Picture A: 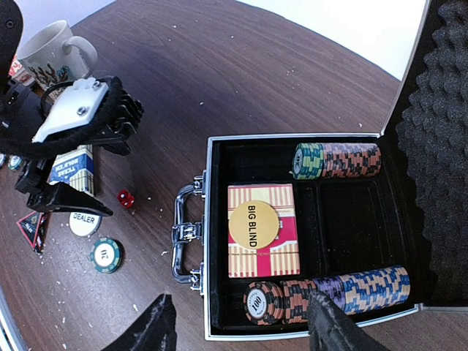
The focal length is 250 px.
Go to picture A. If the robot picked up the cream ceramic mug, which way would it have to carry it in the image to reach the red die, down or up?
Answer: down
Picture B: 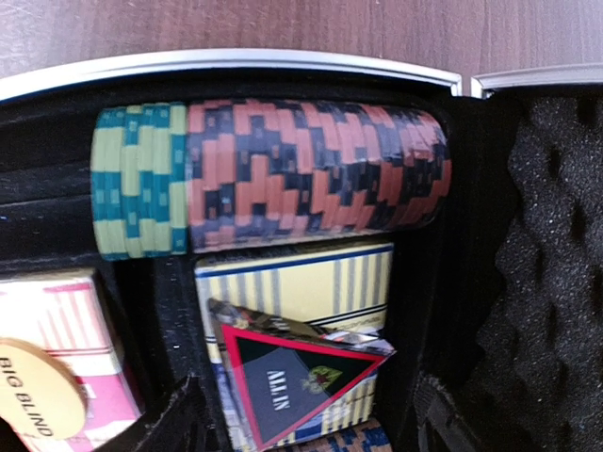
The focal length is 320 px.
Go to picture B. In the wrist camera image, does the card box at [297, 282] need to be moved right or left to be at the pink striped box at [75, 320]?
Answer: left
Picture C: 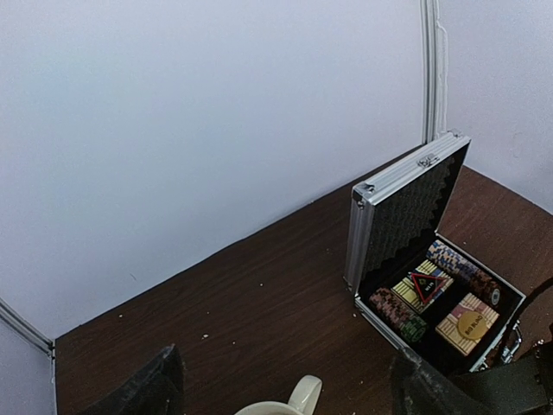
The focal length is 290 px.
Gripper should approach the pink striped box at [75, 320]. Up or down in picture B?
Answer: up
